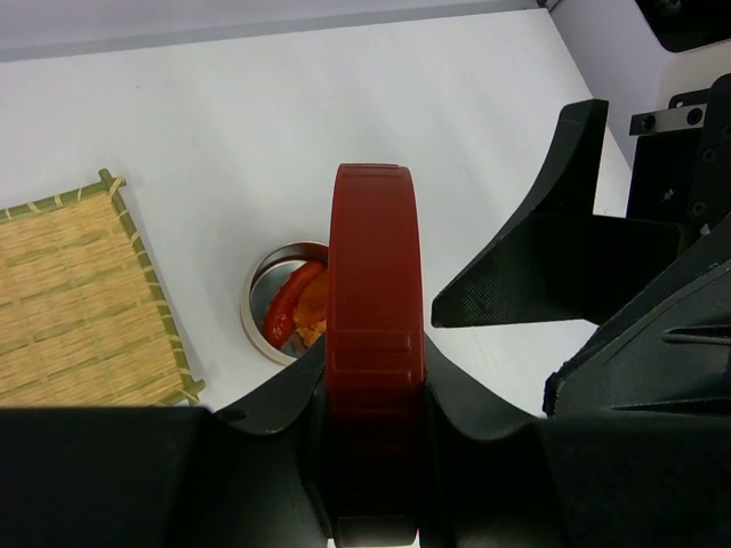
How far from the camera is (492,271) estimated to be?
18.9cm

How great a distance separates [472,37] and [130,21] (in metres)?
0.438

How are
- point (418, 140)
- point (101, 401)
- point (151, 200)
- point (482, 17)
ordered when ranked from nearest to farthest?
point (101, 401), point (151, 200), point (418, 140), point (482, 17)

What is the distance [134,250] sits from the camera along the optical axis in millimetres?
400

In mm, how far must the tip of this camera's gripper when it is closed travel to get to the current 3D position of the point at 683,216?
131

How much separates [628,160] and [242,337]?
0.636 m

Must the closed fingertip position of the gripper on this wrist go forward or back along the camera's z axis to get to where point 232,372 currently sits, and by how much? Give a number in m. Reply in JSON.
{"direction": "forward", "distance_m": 0.260}

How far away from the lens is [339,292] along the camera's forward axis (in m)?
0.096

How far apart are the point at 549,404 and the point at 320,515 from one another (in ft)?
0.211

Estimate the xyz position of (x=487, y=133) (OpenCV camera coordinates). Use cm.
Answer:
(15.5, -18.9, 59.4)

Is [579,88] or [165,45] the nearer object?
[165,45]

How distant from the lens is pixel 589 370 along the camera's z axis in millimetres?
112

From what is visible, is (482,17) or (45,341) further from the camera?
(482,17)

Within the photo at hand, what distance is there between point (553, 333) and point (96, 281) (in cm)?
49.3

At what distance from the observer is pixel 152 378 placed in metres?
0.376

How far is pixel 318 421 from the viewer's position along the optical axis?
0.271ft

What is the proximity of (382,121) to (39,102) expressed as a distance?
34.8 centimetres

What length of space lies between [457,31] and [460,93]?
104 mm

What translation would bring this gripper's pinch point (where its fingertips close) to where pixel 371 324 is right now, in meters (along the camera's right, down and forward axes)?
(-0.001, -0.009, -0.056)

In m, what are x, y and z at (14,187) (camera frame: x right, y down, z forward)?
(-0.313, -0.076, 0.387)

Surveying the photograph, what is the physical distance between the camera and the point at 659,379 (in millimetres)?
119

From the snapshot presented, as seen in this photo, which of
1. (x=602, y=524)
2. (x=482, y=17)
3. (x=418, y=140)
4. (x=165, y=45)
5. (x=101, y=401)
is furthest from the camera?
(x=482, y=17)

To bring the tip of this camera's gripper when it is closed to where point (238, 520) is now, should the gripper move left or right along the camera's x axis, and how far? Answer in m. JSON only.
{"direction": "left", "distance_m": 0.016}

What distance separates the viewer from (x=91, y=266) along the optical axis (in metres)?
0.387

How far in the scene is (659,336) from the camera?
115 mm

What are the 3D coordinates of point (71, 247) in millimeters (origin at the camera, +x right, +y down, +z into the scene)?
(-261, -24, 385)

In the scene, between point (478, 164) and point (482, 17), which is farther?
point (482, 17)
